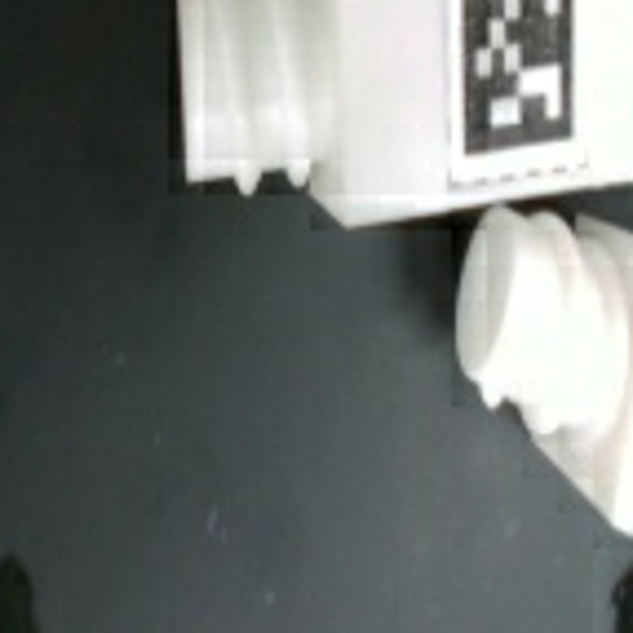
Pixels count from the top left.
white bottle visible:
Yes
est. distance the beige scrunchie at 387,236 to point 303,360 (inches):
Beige scrunchie not found
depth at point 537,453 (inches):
6.4
